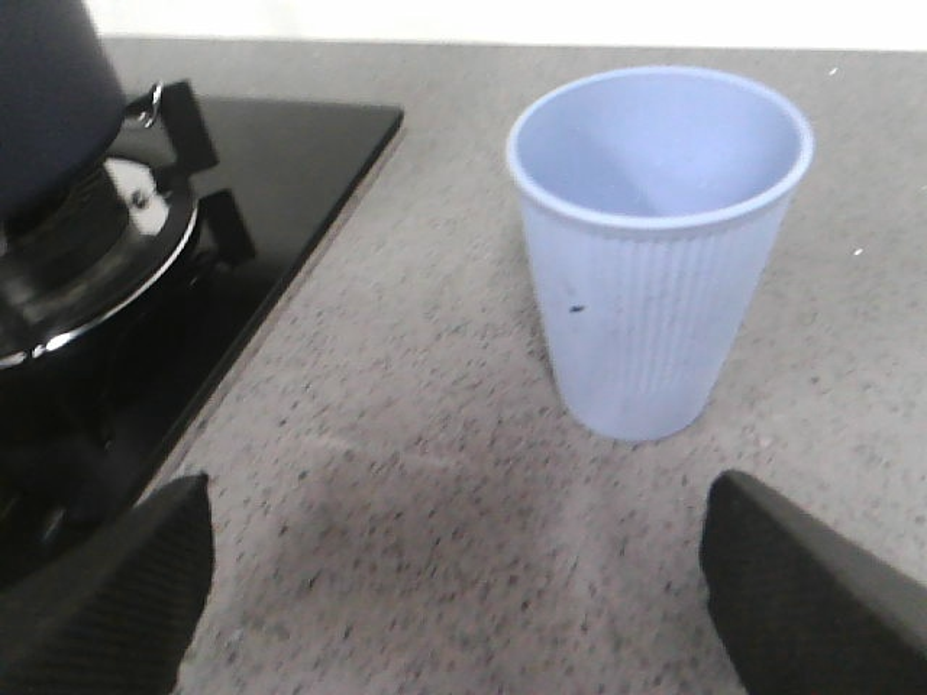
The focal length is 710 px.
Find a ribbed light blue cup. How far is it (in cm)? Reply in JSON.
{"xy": [658, 174], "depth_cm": 24.6}
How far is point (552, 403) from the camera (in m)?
0.276
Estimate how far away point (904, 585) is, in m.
0.076
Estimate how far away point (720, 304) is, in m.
0.202
